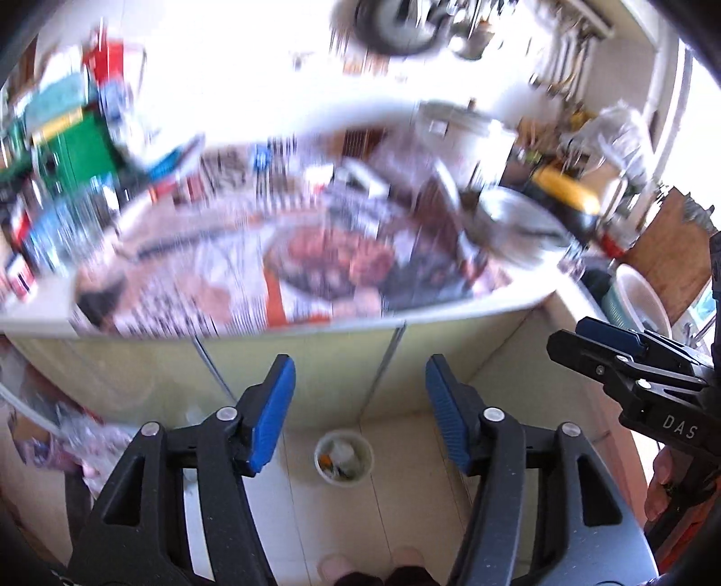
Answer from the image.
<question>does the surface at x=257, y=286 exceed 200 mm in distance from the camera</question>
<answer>yes</answer>
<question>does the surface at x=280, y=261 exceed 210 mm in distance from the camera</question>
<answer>yes</answer>
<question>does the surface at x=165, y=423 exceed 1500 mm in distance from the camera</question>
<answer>no</answer>
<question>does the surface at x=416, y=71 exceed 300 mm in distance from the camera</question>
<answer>yes</answer>
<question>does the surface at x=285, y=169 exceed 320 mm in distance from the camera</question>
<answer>yes</answer>
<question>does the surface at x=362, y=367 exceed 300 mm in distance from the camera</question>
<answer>yes</answer>
